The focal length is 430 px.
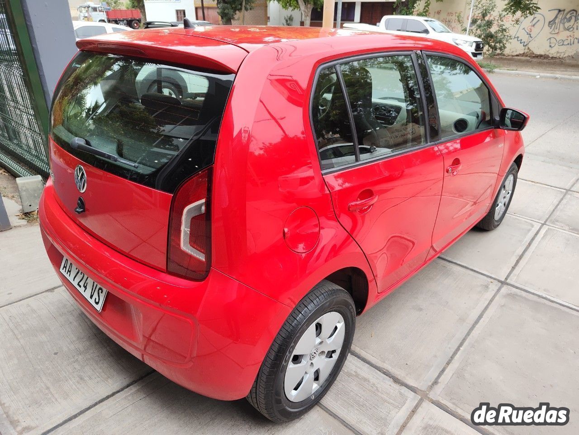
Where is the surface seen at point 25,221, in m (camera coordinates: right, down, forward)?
(-2.42, 0.04, 3.93)

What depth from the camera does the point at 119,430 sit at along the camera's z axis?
1951mm

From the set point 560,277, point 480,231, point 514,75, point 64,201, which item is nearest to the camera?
point 64,201

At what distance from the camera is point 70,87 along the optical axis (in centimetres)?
212

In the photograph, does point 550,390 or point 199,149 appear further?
point 550,390

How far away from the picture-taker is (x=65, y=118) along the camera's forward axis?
207 cm

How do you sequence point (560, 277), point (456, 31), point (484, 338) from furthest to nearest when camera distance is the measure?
point (456, 31) → point (560, 277) → point (484, 338)

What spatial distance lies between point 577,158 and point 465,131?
4684mm

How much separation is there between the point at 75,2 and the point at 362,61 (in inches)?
3197

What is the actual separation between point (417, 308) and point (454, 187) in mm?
854

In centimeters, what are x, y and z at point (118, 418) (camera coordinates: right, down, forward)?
(-80, 94, 201)

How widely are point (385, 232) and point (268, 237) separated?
2.69 feet

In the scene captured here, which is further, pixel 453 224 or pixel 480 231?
pixel 480 231

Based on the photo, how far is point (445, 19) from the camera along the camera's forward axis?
80.3ft

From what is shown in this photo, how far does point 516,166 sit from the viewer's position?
3.90 m

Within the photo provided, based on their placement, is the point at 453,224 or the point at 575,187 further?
the point at 575,187

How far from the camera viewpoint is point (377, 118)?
2.17 metres

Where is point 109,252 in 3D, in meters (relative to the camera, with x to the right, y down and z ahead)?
(-0.76, 0.15, 1.81)

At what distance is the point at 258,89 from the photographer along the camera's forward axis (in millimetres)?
1559

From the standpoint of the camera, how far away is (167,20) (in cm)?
3844

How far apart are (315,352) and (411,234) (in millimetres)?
906

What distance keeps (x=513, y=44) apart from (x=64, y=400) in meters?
25.1

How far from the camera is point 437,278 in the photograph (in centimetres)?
328
